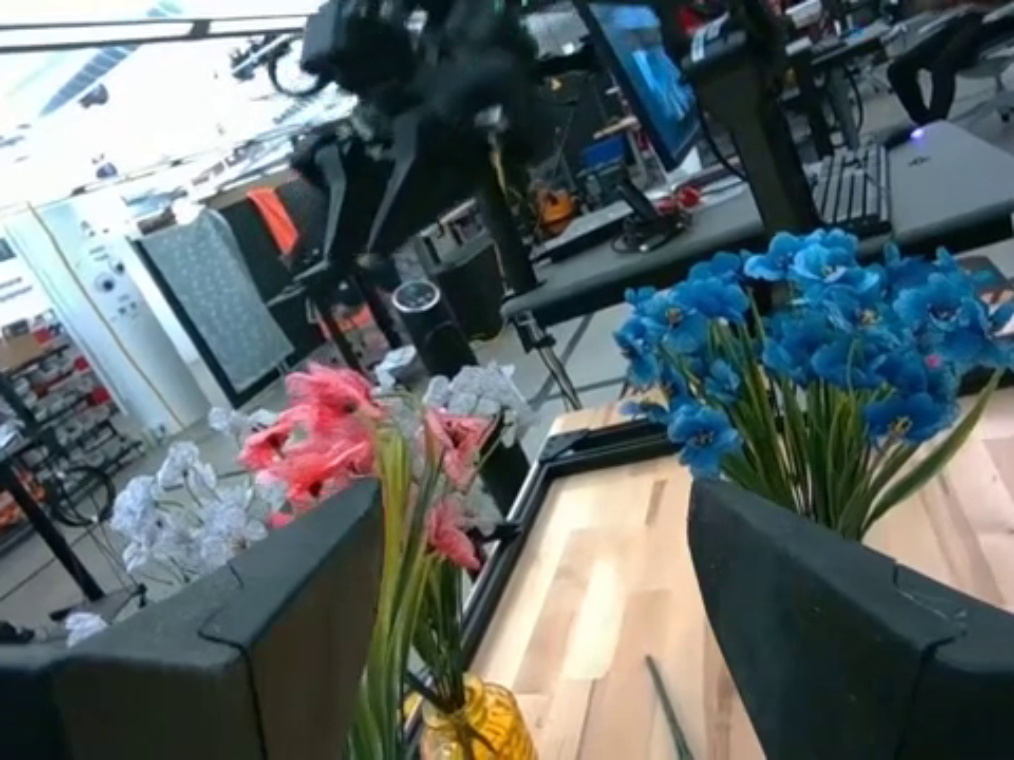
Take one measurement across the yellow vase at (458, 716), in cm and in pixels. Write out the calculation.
Physical size ~ 6.8 cm
Opposite edges: (423, 716), (522, 716)
Size in pixels = 522 - 423 = 99 px
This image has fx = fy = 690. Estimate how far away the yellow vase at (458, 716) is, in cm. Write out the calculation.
Distance = focal length * physical size / size in pixels = 690 * 6.8 / 99 = 47.4 cm
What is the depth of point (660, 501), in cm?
73.8
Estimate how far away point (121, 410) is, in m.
5.210
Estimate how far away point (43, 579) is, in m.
3.667
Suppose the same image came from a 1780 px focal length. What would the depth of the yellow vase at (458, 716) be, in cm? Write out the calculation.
Distance = focal length * physical size / size in pixels = 1780 * 6.8 / 99 = 122.3 cm
